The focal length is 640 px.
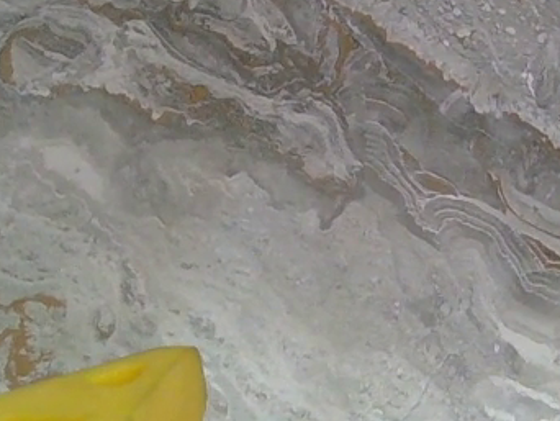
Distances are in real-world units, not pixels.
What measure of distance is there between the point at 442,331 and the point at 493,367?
2.4 centimetres

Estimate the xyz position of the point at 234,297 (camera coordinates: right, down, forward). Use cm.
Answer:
(-1.1, 2.3, 17.7)

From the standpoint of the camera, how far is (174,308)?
171 mm

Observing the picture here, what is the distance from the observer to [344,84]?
7.64 inches

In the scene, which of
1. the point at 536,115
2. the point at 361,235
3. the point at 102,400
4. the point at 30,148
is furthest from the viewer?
the point at 536,115

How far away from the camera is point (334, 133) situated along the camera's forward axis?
0.19 meters

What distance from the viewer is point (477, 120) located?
8.36 inches

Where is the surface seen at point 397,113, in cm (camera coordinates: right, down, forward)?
(3.7, -3.1, 20.1)

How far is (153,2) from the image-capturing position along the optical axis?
174mm

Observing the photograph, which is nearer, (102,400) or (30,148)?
(102,400)

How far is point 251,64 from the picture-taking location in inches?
7.22

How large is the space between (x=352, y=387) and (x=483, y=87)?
109 mm

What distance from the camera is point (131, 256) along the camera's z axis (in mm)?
168

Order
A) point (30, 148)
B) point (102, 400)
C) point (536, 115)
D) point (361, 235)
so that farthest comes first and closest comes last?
point (536, 115) → point (361, 235) → point (30, 148) → point (102, 400)

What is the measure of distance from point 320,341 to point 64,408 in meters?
0.11

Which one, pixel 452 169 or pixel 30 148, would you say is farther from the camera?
pixel 452 169

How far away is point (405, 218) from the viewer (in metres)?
0.20

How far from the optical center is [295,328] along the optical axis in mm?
183

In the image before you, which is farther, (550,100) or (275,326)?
(550,100)

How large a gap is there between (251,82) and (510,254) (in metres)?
0.10

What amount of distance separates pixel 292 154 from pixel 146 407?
0.378 feet

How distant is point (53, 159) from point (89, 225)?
18 millimetres

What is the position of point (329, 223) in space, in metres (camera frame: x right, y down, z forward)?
(0.015, 0.004, 0.189)
